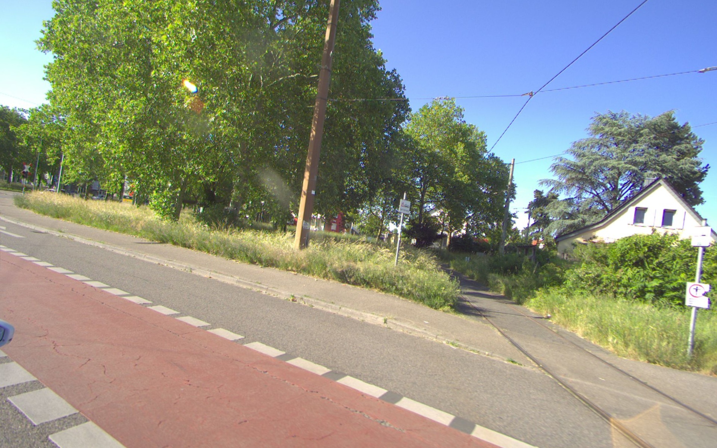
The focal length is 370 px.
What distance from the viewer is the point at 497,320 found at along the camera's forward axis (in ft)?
29.4

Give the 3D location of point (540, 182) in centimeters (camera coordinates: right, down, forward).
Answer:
(1999, -547, 4094)

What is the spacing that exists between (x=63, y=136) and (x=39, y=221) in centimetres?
2590

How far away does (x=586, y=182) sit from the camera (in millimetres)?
37833

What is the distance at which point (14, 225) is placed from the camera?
15.5 meters

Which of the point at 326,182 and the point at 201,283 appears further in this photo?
the point at 326,182

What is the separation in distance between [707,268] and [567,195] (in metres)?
36.9

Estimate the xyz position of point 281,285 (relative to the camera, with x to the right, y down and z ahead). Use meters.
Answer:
(-1.88, 1.19, 8.83)

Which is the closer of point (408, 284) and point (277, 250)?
point (408, 284)

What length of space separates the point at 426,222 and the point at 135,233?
34.2 metres

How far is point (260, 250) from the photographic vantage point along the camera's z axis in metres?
11.9

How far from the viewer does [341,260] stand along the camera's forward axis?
10.4 metres

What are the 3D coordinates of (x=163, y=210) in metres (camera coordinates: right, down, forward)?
(-13.58, -1.58, 25.46)

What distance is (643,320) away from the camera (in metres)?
7.67

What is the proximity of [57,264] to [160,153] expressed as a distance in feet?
33.2

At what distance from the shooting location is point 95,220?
1762 centimetres

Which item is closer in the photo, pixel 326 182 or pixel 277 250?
pixel 277 250

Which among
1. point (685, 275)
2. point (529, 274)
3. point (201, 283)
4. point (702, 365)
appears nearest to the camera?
point (702, 365)

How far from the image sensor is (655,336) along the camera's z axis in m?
6.87

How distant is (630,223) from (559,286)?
20.5 metres

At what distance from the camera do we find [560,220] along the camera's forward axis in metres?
37.7

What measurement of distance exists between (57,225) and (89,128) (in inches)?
707

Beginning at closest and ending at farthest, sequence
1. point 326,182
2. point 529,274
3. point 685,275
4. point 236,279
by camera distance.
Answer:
point 236,279 < point 685,275 < point 529,274 < point 326,182
